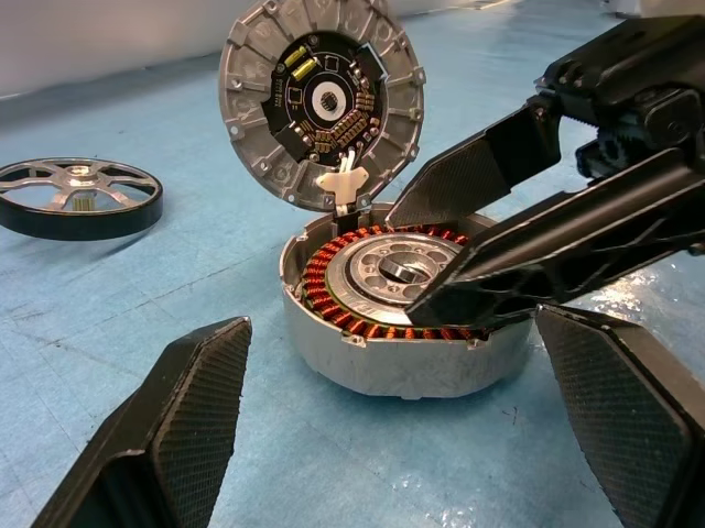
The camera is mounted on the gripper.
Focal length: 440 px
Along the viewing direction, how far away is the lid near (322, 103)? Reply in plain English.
The depth of the lid near (322, 103) is 17.7 cm.
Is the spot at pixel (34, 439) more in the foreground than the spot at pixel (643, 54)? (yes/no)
No
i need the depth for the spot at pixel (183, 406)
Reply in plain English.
The camera depth at the spot at pixel (183, 406) is 6.9 cm.
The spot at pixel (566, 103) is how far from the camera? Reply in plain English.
The image puts the spot at pixel (566, 103) at a depth of 15.5 cm.
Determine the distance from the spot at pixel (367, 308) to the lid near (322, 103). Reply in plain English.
The spot at pixel (367, 308) and the lid near (322, 103) are 8.9 cm apart.
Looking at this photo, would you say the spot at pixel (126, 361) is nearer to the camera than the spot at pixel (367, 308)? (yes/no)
No
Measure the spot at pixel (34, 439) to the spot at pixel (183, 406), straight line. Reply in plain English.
Measured point to point, the spot at pixel (34, 439) and the spot at pixel (183, 406) are 11.6 cm apart.
